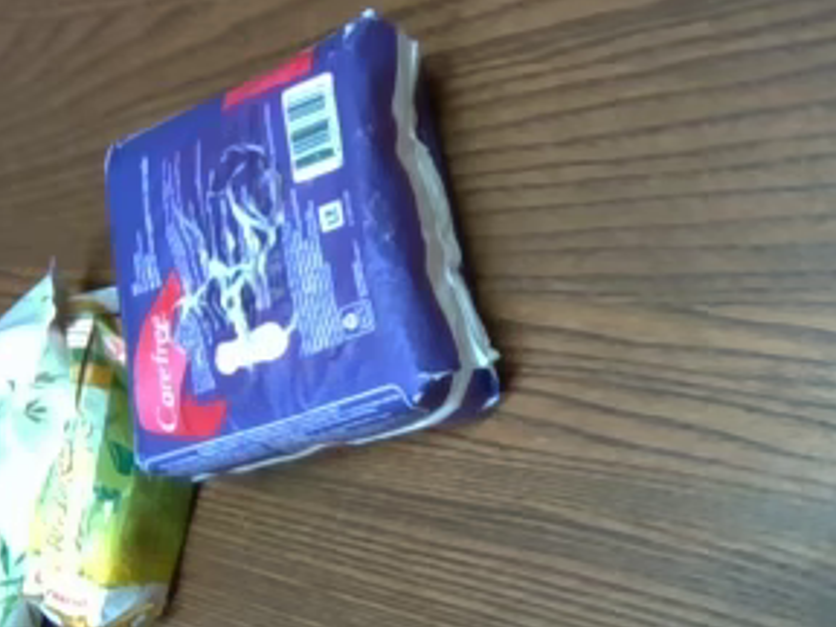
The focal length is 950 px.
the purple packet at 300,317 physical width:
0.120 metres
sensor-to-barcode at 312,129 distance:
0.296 metres
